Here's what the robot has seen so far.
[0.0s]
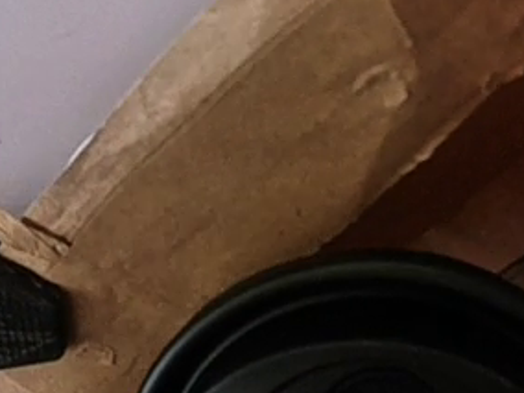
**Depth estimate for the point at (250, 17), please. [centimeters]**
7.9

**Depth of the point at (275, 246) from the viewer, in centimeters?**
10.6

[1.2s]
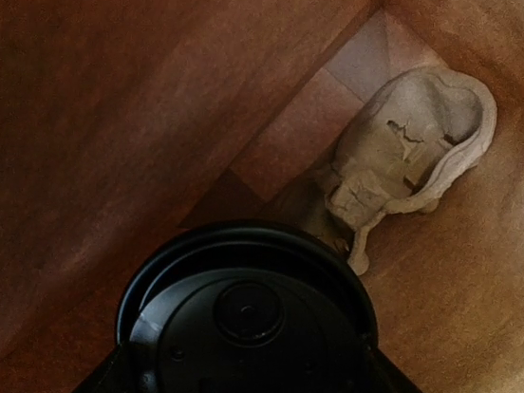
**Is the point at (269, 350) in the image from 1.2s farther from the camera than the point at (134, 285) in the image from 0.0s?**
no

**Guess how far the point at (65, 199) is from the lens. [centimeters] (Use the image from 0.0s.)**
9.8

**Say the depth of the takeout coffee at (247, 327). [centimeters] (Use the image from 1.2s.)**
8.4

